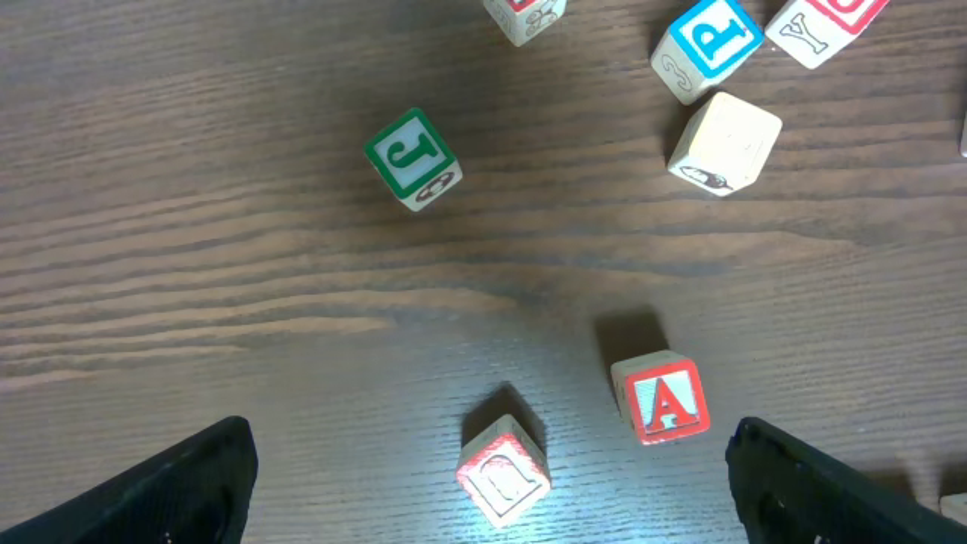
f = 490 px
Q: How far does the hand need to go straight ahead to be even with the cube located at 662,401?
A: 8.5 centimetres.
Q: How far must I translate sideways so my jaws align with the cube located at 662,401?
A: Right by 7.2 centimetres.
